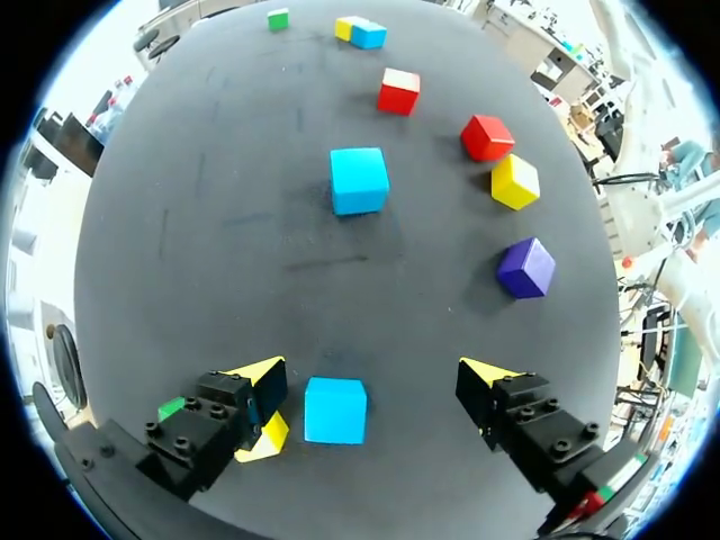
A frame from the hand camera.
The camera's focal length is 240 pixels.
between the yellow cube at (269,437) and the surface at (177,273) which is further from camera
Answer:
the surface at (177,273)
Please tell me the depth of the blue cube at (334,410) as seen from the camera.
Answer:
4.0 inches
How far away from the viewer does the surface at (450,110) sit?
Answer:
7.2 inches
How do the surface at (309,304) and the surface at (527,216) compare, which is closer to the camera?
Answer:
the surface at (309,304)
what is distance of the surface at (383,471) to the camera
Answer:
4.9 inches
I'd like the distance from the camera to the surface at (268,248).
Answer:
5.5 inches
